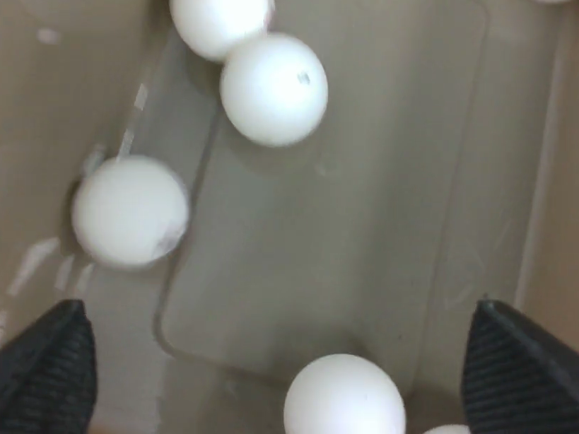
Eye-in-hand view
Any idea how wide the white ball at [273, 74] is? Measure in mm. Roughly 40 mm.
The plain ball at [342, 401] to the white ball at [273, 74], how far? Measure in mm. Best guess: 116 mm.
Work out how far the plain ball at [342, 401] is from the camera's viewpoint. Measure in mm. 198 mm from the camera.
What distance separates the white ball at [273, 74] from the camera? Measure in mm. Estimated at 234 mm.
